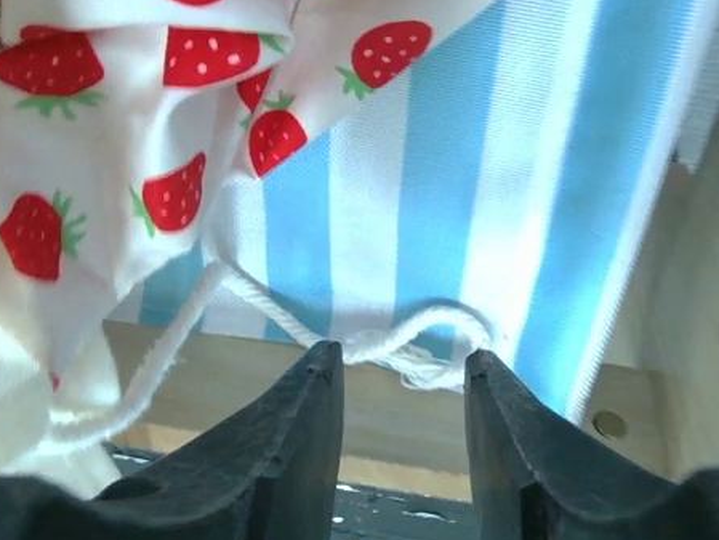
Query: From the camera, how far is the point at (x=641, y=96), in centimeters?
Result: 14.2 centimeters
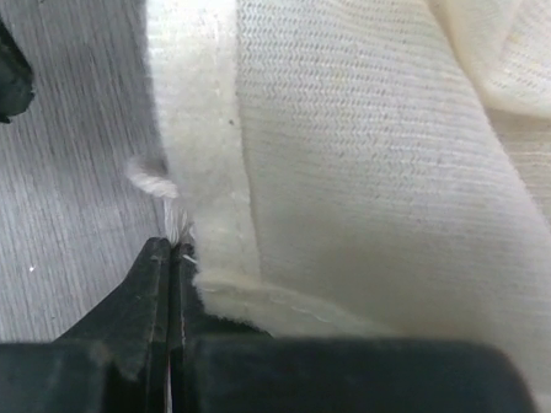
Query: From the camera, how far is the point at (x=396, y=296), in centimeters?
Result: 6.6 centimeters
